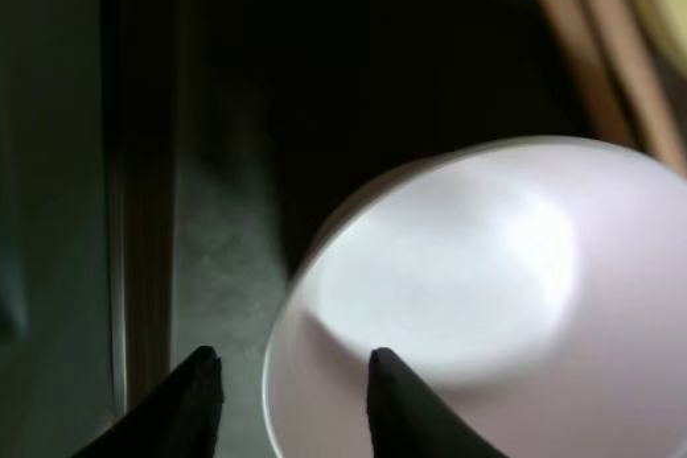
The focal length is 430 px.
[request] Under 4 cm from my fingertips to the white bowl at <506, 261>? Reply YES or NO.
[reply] NO
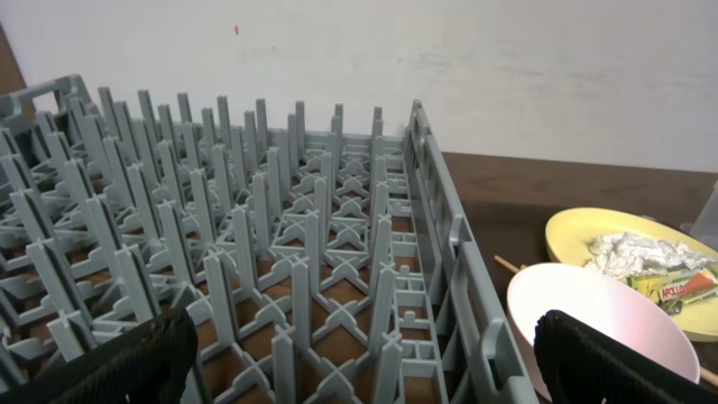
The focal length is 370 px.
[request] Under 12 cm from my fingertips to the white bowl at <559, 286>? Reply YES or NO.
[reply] NO
